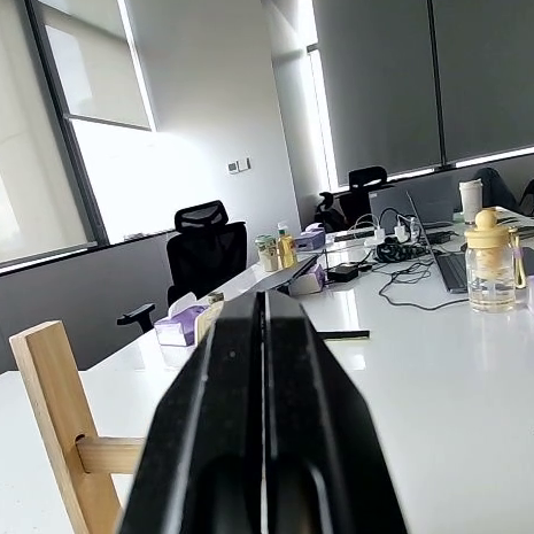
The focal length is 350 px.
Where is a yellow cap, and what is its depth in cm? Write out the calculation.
Pixel: (488, 237)
Opposite edges: (486, 210), (486, 248)
Apparent span = 248 - 210 = 38 px
Real span ~ 6.9 cm
Depth = focal length * real span / apparent span = 350 * 6.9 / 38 = 63.6 cm
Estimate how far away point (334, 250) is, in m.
1.551
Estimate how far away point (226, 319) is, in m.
0.079
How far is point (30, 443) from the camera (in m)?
0.538
